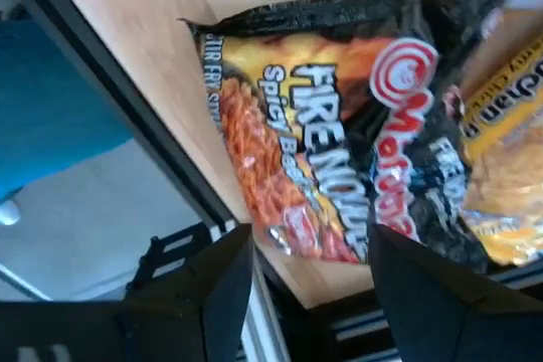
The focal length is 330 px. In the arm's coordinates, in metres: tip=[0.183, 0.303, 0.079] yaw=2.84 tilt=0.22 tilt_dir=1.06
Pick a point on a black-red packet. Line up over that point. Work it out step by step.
Black-red packet: at (334, 151)
Spot straight below the gripper: (317, 177)
Offset right in the image ≈ 0.007 m
Offset up in the image ≈ 0.013 m
Image right, in the arm's axes = (cos(yaw), sin(yaw)) = (cos(2.84), sin(2.84)) = (-0.955, 0.297)
Image up, in the arm's axes = (-sin(yaw), cos(yaw)) = (-0.297, -0.955)
Move = offset right × image right + offset up × image up = 0.007 × (-0.955, 0.297) + 0.013 × (-0.297, -0.955) = (-0.011, -0.010) m
Target = tip + move = (0.183, 0.303) + (-0.011, -0.010) = (0.172, 0.293) m
Distance to move = √((-0.011)² + (-0.010)²) = 0.015 m
Lined up before moving (within 0.02 m)? 0.015 < 0.02, so yes
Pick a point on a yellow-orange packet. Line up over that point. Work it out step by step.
Yellow-orange packet: at (539, 151)
Spot straight below the gripper: (317, 177)
Offset right in the image ≈ 0.097 m
Offset up in the image ≈ 0.010 m
Image right, in the arm's axes = (cos(yaw), sin(yaw)) = (cos(2.84), sin(2.84)) = (-0.955, 0.297)
Image up, in the arm's axes = (-sin(yaw), cos(yaw)) = (-0.297, -0.955)
Move = offset right × image right + offset up × image up = 0.097 × (-0.955, 0.297) + 0.010 × (-0.297, -0.955) = (-0.096, 0.019) m
Target = tip + move = (0.183, 0.303) + (-0.096, 0.019) = (0.087, 0.322) m
Distance to move = √((-0.096)² + 0.019²) = 0.098 m
Lined up before moving (within 0.02 m)? 0.098 ≥ 0.02, so no
